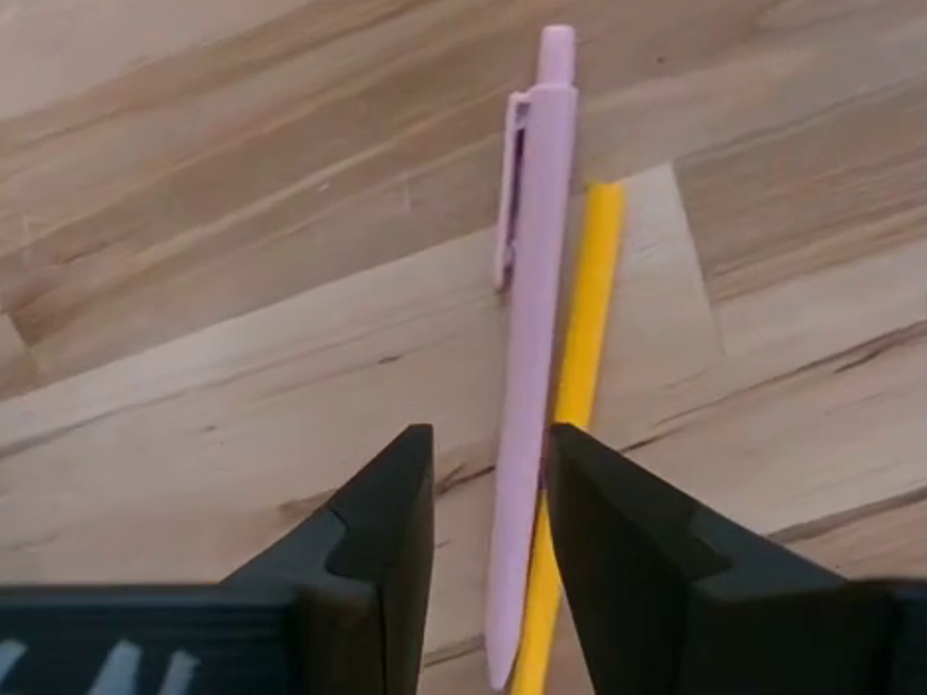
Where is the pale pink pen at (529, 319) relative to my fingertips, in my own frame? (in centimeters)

1 cm to the right, then 1 cm up, then 3 cm forward

